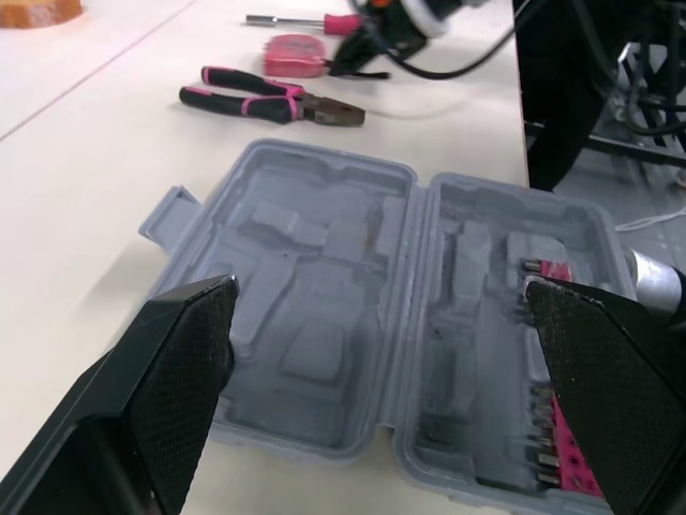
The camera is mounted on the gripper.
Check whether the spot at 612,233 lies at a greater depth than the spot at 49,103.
no

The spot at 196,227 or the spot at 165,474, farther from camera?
The spot at 196,227 is the farther one.

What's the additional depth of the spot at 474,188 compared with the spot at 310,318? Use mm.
About 60 mm further away.

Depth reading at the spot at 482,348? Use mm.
Looks like 213 mm.

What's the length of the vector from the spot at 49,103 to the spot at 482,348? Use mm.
I get 377 mm.

